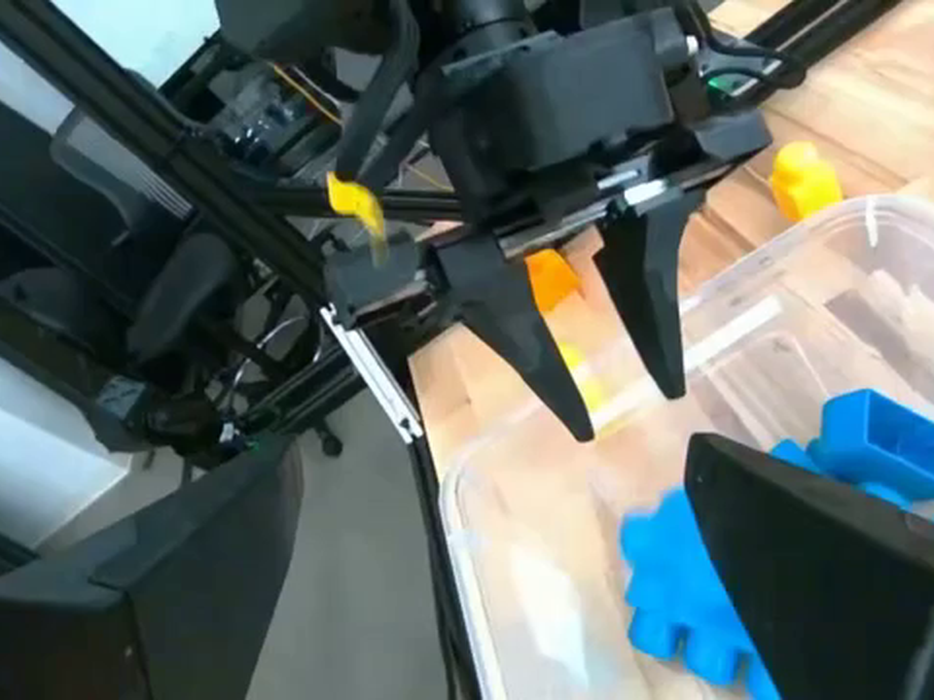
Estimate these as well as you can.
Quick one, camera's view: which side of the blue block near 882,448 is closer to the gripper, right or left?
left
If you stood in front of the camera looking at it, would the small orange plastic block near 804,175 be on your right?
no
